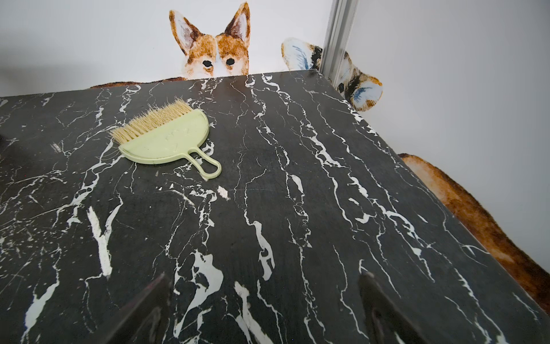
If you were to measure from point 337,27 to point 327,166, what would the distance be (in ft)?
1.022

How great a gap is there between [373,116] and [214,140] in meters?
0.297

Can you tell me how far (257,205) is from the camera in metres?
0.206

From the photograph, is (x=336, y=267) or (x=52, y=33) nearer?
(x=336, y=267)

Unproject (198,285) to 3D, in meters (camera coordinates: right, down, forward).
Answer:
(-0.056, 0.085, 0.158)

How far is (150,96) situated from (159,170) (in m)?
0.180

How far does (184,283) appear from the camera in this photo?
15.8 centimetres

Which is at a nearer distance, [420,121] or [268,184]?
[268,184]

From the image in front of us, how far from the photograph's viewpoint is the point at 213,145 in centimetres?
26.4

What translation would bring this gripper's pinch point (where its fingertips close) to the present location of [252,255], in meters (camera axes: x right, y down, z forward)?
(-0.014, 0.017, 0.079)

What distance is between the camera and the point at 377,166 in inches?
9.73

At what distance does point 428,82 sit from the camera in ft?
0.872

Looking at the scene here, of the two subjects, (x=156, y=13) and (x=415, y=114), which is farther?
(x=156, y=13)

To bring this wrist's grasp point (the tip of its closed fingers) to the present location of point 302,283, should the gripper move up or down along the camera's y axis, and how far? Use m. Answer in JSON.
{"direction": "down", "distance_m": 0.034}

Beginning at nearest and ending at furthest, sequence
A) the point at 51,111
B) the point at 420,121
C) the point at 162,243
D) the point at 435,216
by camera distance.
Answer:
the point at 162,243, the point at 435,216, the point at 420,121, the point at 51,111

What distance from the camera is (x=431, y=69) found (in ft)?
0.854

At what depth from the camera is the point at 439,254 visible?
0.178 metres

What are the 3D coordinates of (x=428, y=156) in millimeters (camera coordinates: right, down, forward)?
(234, -23, 279)

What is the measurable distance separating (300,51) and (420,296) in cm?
44.1

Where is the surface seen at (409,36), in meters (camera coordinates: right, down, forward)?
(0.211, -0.190, 0.284)

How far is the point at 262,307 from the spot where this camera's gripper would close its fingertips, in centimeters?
7.1

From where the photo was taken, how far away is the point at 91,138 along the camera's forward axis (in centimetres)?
26.9

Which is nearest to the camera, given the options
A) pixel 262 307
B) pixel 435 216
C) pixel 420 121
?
pixel 262 307

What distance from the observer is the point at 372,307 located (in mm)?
86

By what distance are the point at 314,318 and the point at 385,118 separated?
0.325 metres

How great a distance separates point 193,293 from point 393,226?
7.75 inches

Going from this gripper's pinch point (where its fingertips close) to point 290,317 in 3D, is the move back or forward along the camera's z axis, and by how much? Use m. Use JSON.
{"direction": "forward", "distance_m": 0.051}
